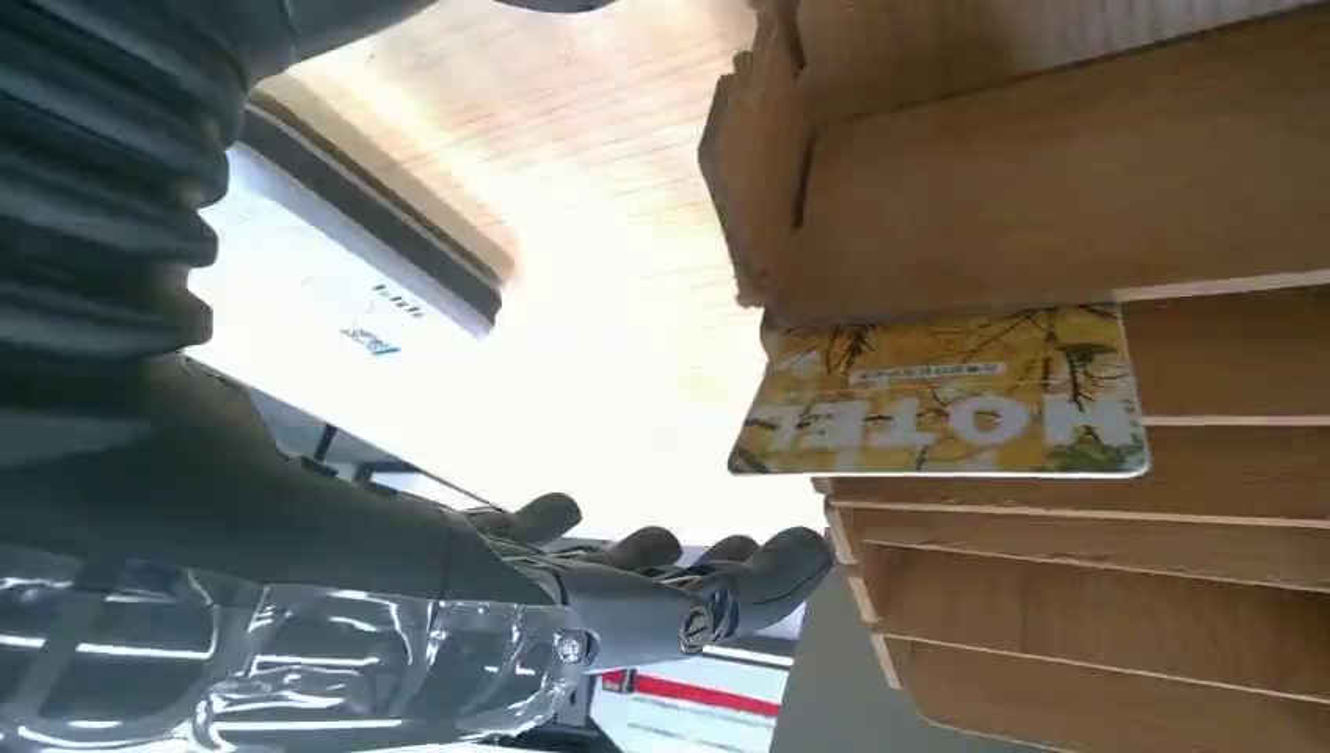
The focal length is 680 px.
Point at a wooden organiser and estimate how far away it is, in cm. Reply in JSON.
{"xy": [1068, 189], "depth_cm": 11.2}
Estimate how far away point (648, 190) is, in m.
0.230
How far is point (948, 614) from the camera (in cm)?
17.6
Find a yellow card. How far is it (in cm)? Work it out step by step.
Pixel: (943, 392)
Opposite edges: (758, 390), (1136, 390)
Span in pixels = 1136 − 758 = 378 px
Actual span ≈ 5.4 cm
Distance = focal length × actual span / span in pixels = 680 × 5.4 / 378 = 9.7 cm
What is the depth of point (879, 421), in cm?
9.9
